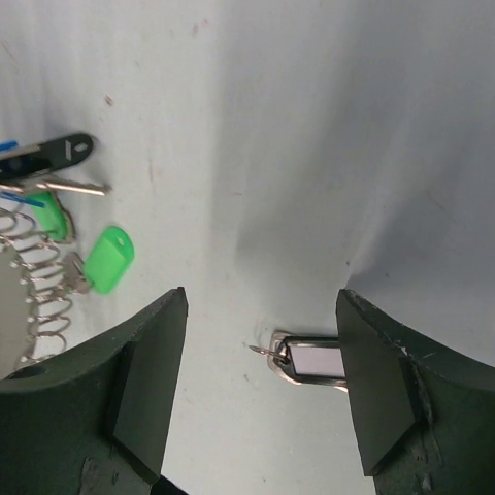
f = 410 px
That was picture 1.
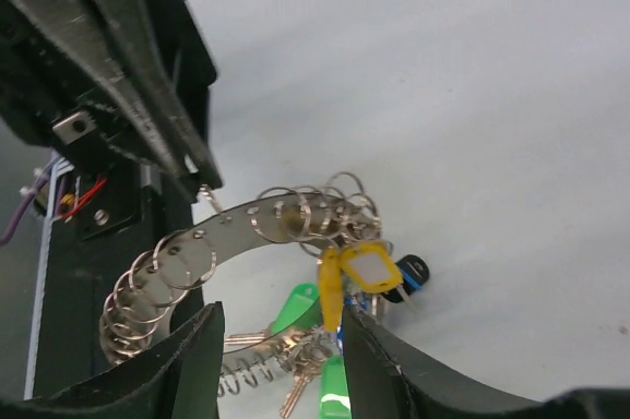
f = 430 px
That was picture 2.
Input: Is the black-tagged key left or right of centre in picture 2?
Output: right
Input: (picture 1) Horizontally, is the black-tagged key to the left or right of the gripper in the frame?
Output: left
